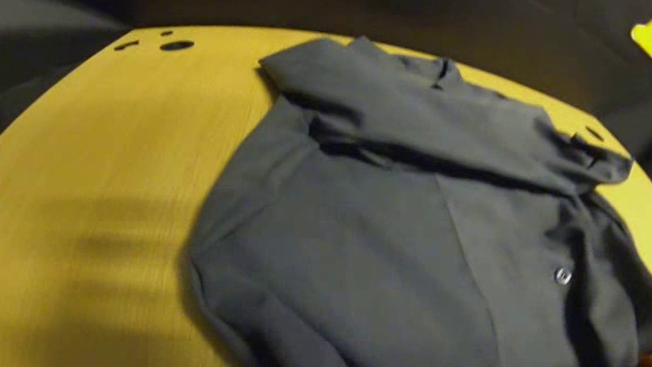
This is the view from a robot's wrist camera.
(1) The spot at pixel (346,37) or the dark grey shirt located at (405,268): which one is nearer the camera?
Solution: dark grey shirt located at (405,268)
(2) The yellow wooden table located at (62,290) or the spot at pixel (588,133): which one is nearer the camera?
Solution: yellow wooden table located at (62,290)
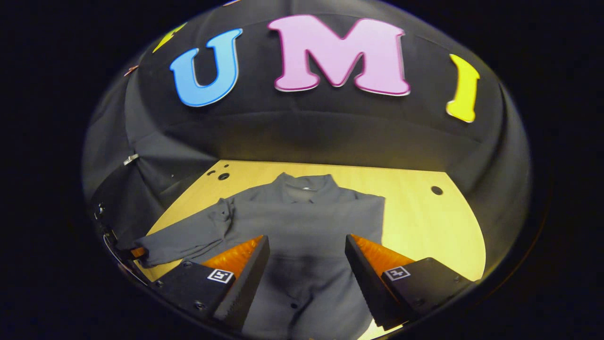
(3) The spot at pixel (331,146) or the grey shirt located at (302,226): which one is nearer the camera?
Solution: grey shirt located at (302,226)
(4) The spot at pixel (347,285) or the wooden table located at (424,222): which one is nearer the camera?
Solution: spot at pixel (347,285)
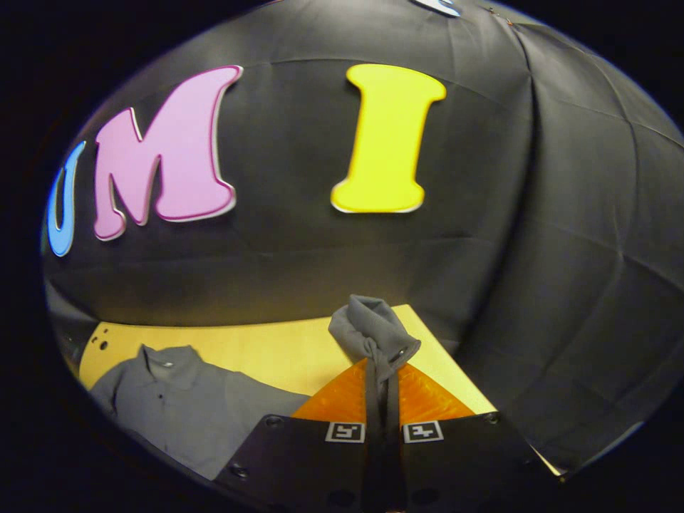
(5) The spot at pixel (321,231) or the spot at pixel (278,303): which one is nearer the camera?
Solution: spot at pixel (321,231)
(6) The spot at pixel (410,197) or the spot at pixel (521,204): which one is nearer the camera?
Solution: spot at pixel (410,197)
